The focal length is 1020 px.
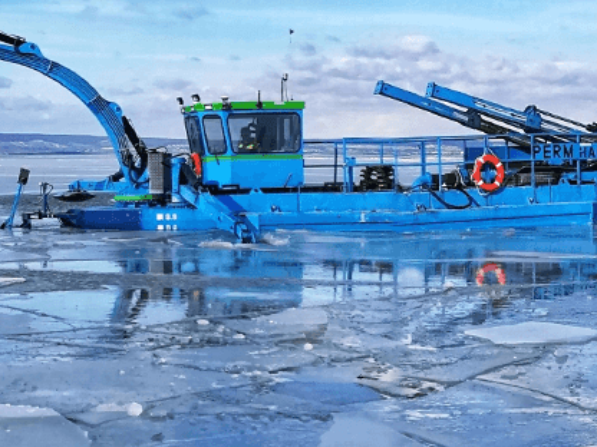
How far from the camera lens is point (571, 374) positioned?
8.19 m

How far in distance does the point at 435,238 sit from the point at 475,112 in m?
6.14

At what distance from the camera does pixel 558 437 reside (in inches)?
253

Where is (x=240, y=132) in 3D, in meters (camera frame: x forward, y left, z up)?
(21.23, 1.22, 1.91)

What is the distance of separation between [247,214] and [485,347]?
10.9 meters

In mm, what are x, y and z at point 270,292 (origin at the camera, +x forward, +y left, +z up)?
(12675, 352, -855)

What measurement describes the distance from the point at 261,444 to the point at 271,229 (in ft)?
50.1

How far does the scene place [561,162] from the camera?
24.9 m

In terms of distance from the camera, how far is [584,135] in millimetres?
24633

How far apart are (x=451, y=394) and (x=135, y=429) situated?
234cm

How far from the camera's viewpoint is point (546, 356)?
8911mm

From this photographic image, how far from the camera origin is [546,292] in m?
12.9

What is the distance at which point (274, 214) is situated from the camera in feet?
67.8

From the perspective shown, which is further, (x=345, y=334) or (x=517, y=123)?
(x=517, y=123)

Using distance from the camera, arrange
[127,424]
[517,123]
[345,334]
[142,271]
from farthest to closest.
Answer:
[517,123] > [142,271] > [345,334] > [127,424]

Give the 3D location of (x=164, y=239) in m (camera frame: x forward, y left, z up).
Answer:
(19.86, 2.63, -0.32)

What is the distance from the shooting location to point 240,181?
69.9 ft

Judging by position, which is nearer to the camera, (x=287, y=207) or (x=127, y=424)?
(x=127, y=424)

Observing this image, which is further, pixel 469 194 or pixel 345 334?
pixel 469 194

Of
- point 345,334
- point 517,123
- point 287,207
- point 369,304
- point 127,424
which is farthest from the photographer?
point 517,123

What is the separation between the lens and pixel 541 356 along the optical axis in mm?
8908

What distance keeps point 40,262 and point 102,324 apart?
19.3 feet

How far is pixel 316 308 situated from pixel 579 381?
13.0ft
